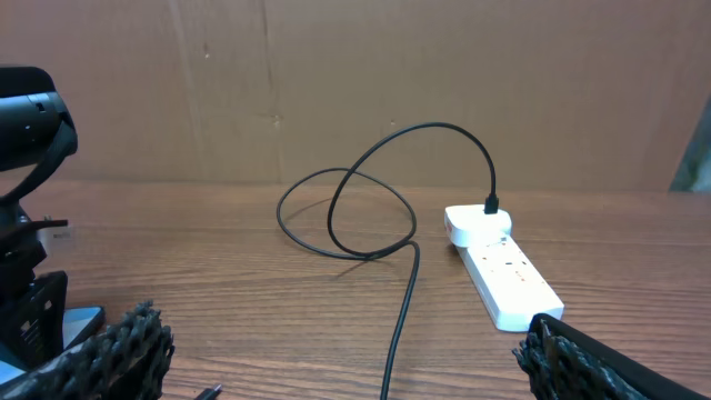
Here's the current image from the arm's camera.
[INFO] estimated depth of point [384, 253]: 444 mm.
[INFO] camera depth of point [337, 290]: 385 mm.
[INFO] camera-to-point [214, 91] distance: 589 mm.
